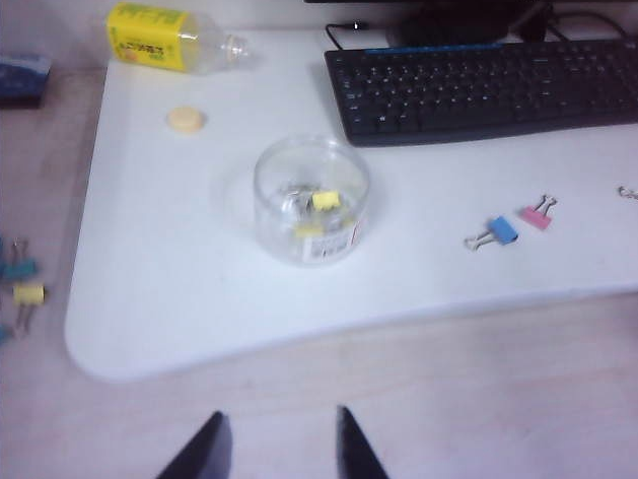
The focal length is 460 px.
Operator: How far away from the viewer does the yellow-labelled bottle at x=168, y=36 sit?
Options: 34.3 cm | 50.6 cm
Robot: 50.6 cm
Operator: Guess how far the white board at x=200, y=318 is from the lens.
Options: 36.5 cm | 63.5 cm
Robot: 36.5 cm
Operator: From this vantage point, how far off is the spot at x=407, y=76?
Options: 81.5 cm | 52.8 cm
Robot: 52.8 cm
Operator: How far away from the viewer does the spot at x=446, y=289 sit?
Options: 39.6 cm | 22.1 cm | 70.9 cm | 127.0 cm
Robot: 39.6 cm
